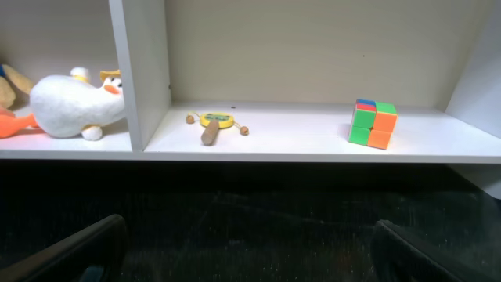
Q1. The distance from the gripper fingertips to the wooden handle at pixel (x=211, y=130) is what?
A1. 26.3 centimeters

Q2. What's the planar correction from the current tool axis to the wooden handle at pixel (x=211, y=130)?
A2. Left by 5.6 centimeters / down by 7.8 centimeters

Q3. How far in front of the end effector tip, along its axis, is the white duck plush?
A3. 20.7 centimeters

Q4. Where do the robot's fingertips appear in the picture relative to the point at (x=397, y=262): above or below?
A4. Above

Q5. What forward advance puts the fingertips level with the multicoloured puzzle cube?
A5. 24.4 centimeters

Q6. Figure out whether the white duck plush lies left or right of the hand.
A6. Left

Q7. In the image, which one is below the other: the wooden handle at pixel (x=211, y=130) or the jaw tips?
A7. The jaw tips

